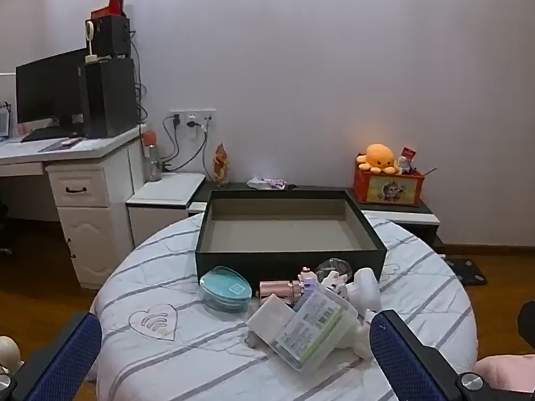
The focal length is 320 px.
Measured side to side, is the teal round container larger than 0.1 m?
nope
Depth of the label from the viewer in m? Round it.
0.32 m
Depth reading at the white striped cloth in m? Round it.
0.29 m
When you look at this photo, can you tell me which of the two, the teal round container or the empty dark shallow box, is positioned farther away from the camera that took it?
the empty dark shallow box
